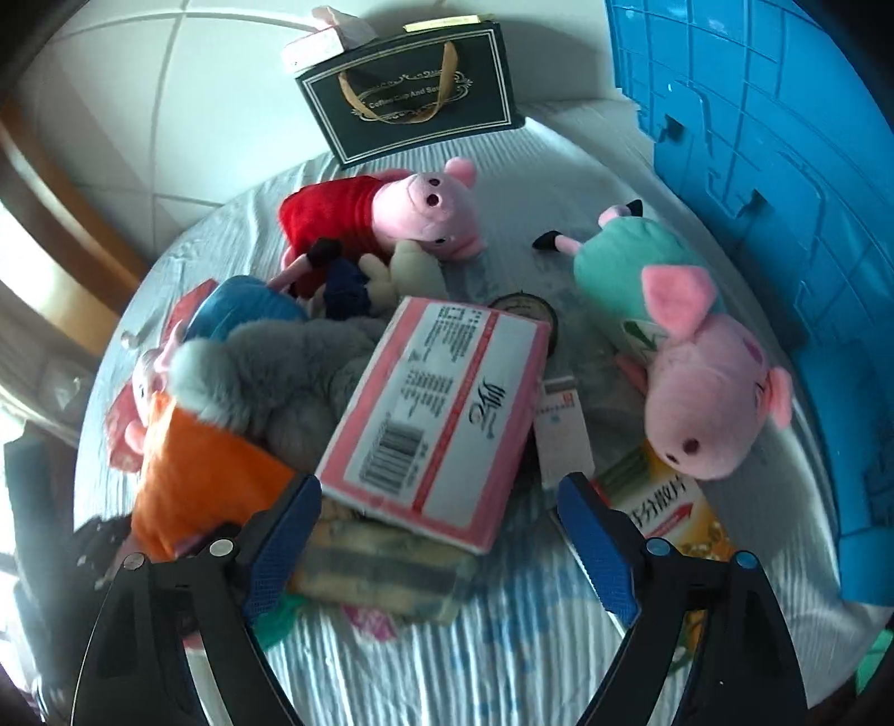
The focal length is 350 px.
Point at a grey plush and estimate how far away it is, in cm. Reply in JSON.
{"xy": [277, 384], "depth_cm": 18.8}
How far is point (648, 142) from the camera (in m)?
0.353
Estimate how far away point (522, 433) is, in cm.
15.7
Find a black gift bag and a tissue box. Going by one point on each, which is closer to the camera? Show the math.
Black gift bag: pixel (411, 89), depth ≈ 34.8 cm
Tissue box: pixel (423, 452), depth ≈ 14.9 cm
Compare the depths: 14.9 < 34.8
Answer: tissue box
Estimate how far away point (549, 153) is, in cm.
36.3
